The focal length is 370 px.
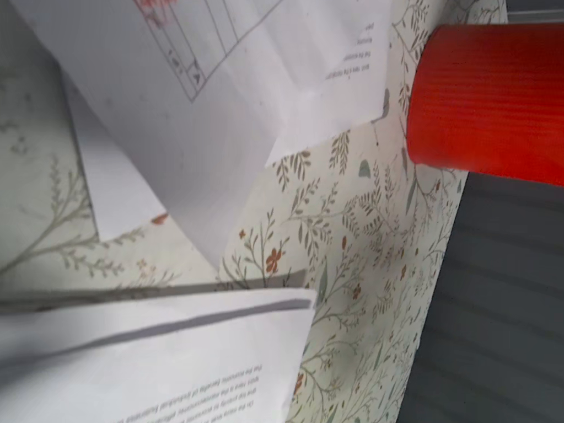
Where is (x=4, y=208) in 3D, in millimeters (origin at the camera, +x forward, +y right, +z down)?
(83, -67, -1)

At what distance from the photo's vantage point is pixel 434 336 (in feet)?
2.12

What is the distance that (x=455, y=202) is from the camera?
560 mm

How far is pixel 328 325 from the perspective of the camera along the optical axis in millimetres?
273

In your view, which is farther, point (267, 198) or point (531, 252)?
point (531, 252)

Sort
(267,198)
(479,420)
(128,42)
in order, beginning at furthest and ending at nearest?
(479,420)
(267,198)
(128,42)

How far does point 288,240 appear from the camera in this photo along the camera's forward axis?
0.20 m

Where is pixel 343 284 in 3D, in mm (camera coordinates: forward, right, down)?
(280, 44, 52)

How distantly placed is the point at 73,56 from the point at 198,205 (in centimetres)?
6.1

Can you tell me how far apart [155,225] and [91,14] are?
0.06 meters

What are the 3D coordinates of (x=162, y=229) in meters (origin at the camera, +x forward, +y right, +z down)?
(0.126, -0.042, 0.006)

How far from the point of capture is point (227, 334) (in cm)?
15.9

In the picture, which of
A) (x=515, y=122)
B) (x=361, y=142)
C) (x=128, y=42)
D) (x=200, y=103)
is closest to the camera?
(x=128, y=42)

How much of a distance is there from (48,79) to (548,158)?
29.5 centimetres

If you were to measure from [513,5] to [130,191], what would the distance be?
65.8 cm

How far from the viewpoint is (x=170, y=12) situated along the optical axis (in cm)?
11.1

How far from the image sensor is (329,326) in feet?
0.90

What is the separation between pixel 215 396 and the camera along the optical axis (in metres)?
0.16

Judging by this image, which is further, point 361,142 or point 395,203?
point 395,203

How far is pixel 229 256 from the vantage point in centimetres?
15.9

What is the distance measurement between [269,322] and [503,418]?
58.6 centimetres

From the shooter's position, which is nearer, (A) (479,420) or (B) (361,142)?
(B) (361,142)

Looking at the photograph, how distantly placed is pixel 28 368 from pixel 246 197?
0.10 meters
